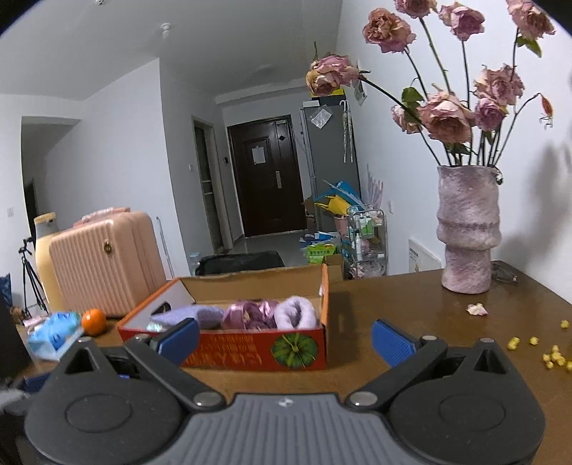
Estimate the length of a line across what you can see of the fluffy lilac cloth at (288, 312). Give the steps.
Physical size ~ 5.9 cm
Endpoints: (274, 313), (314, 312)
Size in the image = sqrt((314 - 274)**2 + (313 - 312)**2) = 40 px
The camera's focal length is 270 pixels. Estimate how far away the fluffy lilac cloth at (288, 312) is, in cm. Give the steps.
Distance = focal length * physical size / size in the image = 270 * 5.9 / 40 = 39.8 cm
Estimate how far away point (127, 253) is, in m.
0.497
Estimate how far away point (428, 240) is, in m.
1.129
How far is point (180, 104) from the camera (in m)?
2.749
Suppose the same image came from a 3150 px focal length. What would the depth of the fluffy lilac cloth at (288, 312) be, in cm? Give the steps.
Distance = focal length * physical size / size in the image = 3150 * 5.9 / 40 = 464.6 cm
